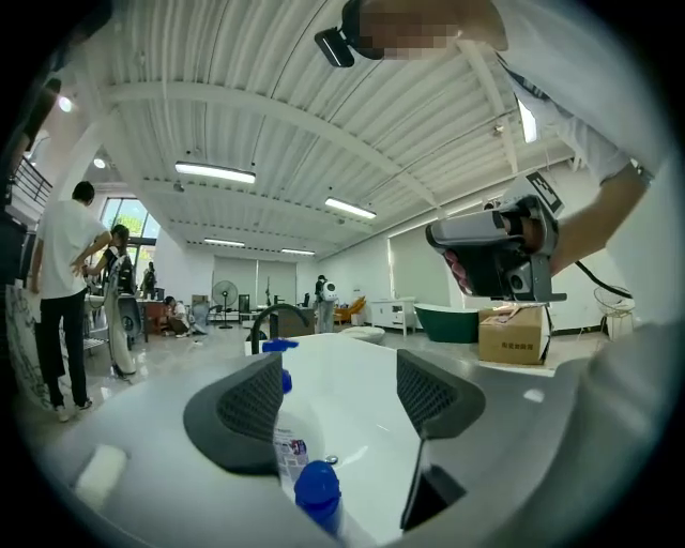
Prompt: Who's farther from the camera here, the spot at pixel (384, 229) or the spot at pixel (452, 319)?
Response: That would be the spot at pixel (384, 229).

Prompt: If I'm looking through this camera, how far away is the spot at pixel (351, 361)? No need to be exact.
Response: Approximately 1.0 meters.

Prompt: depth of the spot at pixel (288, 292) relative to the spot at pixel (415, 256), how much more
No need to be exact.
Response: 1.7 meters behind.

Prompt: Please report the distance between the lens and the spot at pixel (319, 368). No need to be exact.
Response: Somewhere near 1.1 meters.

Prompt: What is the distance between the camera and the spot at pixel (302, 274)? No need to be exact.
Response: It's 5.7 meters away.

